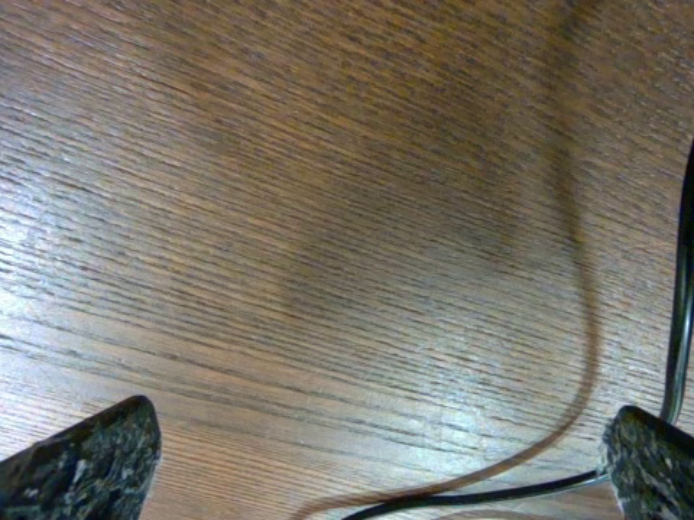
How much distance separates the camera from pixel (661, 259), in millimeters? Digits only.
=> 105
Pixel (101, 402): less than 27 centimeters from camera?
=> yep
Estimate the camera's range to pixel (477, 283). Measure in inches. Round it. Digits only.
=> 4
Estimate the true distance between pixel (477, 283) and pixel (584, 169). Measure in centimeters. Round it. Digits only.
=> 4
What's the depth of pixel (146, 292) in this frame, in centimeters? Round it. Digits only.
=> 12
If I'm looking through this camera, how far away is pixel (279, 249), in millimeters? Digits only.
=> 111
